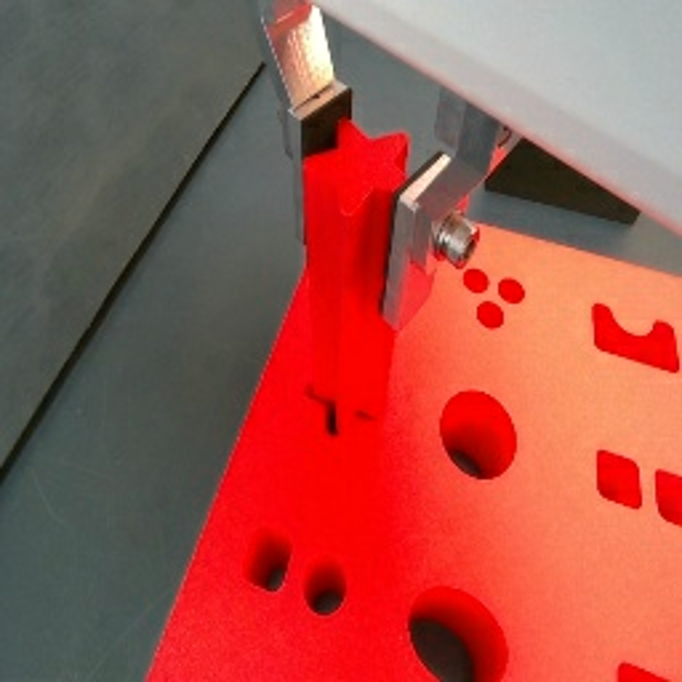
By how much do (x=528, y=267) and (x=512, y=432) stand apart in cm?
8.4

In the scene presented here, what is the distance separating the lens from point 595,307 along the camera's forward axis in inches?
9.12

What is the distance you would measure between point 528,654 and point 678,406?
123mm

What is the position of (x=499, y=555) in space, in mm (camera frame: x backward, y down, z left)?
(-170, 65, -68)

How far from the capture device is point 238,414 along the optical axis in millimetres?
256

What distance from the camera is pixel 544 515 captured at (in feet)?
0.581

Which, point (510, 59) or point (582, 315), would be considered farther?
point (582, 315)

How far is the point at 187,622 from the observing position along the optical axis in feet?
0.529

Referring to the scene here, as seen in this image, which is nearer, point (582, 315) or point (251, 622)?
point (251, 622)

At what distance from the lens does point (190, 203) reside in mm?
346

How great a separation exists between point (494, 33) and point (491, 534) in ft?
0.491

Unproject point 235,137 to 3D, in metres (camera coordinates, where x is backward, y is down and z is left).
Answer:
(-0.388, -0.145, 0.091)

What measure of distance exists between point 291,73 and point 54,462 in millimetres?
225

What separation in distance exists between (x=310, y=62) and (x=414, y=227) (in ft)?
0.167

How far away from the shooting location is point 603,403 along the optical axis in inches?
7.92

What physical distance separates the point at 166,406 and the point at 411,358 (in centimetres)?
15.3

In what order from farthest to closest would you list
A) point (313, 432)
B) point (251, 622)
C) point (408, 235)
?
point (313, 432) → point (251, 622) → point (408, 235)

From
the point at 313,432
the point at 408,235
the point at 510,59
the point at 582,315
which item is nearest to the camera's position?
the point at 510,59

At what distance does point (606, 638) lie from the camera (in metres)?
0.156

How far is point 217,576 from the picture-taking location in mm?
168

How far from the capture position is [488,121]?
0.095 meters

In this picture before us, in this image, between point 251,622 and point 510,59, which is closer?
point 510,59

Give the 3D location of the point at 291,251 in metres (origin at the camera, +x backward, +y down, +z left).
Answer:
(-0.319, -0.053, 0.031)
